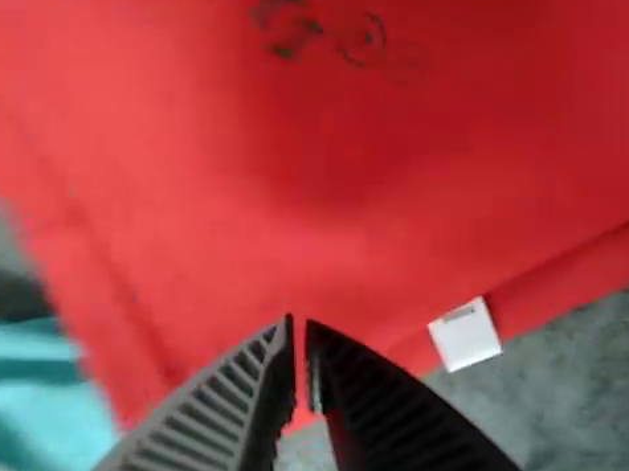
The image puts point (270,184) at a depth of 0.156 m.
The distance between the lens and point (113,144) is 0.158 m.
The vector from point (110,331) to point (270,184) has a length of 0.060 m.
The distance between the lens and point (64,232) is 0.165 m.
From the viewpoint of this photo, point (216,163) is 0.157 m away.
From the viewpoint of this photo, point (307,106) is 0.150 m away.
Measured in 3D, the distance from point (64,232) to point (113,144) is 0.028 m.
